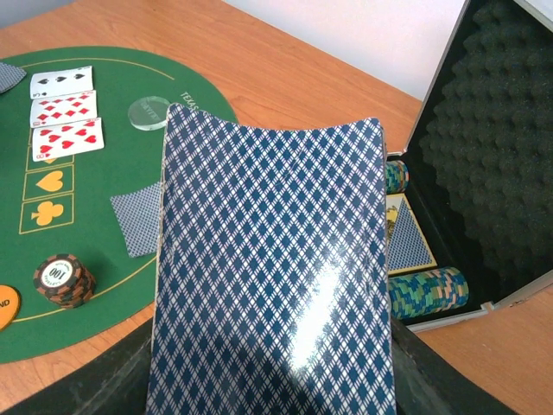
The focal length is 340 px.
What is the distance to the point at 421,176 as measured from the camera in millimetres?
390

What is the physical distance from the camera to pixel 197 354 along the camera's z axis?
7.1 cm

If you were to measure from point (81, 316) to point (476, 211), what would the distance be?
39.3cm

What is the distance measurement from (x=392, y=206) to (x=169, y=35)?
1.602 feet

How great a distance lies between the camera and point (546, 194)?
24.1 centimetres

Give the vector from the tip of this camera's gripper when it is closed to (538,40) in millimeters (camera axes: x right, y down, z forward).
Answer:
(176, -145, 131)

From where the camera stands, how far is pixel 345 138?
0.293ft

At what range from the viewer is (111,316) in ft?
1.058

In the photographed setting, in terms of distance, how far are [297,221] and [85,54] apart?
61.8 cm

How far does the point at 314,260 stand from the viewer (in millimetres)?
79

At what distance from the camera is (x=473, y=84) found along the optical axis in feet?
0.965

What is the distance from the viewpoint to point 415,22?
1.567ft

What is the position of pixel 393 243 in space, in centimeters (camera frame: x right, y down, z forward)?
(12.3, 3.9, 35.3)

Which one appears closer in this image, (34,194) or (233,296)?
(233,296)

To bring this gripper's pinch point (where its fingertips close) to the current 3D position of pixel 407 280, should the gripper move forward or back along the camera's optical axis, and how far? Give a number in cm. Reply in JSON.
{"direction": "forward", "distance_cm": 22.1}

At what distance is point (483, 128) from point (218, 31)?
49.4cm

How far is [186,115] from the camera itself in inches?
3.38

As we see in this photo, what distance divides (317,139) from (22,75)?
59.9 centimetres

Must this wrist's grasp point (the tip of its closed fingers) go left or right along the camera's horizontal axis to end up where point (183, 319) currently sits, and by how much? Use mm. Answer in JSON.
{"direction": "left", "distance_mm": 21}

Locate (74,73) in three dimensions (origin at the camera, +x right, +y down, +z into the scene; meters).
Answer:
(-0.308, -0.202, 0.512)

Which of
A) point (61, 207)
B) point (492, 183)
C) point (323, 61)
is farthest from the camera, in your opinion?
point (323, 61)

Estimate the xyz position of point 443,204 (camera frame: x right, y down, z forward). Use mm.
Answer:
(183, -2, 367)

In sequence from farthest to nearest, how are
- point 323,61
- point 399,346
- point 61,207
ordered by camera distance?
point 323,61
point 61,207
point 399,346

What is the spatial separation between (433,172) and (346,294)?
353 millimetres

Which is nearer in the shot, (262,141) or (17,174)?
(262,141)

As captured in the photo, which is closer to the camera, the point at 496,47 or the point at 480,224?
the point at 496,47

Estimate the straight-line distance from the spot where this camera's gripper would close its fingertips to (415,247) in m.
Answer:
0.295
